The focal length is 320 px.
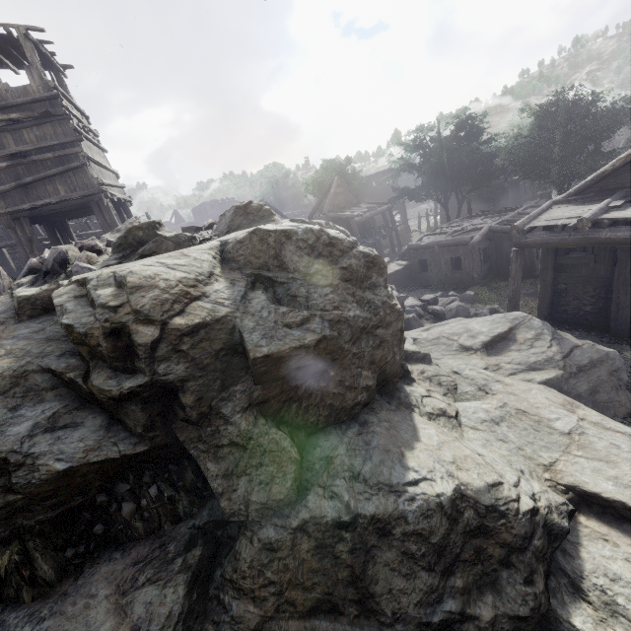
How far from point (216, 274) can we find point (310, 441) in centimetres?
296

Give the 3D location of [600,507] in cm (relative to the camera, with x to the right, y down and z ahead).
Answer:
(439, 295, 485)

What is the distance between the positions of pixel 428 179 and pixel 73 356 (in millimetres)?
37219

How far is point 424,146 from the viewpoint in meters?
33.5

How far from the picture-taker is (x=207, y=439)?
4188 mm

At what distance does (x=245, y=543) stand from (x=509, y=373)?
817cm

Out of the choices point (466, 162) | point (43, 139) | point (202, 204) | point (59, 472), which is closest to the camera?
point (59, 472)

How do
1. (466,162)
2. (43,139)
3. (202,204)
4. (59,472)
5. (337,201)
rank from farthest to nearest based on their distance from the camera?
(202,204) > (466,162) > (337,201) > (43,139) > (59,472)

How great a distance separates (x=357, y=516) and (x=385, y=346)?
3029mm

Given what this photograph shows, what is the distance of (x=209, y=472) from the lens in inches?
164

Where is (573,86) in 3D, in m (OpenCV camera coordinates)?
(19.87, -17.66, 24.31)

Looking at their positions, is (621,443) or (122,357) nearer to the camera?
(122,357)

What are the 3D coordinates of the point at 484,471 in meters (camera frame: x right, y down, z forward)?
(2.45, 2.27, 4.57)

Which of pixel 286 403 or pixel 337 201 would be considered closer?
pixel 286 403

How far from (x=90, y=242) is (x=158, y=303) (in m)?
4.85

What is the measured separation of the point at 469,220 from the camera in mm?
24703

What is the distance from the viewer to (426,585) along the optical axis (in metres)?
3.94

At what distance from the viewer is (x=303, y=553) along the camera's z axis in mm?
3766

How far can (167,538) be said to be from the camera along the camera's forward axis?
13.6 feet

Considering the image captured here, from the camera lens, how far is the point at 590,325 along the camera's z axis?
41.1 ft

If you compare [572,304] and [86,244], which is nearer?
[86,244]

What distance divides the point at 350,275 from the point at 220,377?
276 cm

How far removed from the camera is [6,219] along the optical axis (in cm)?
1192
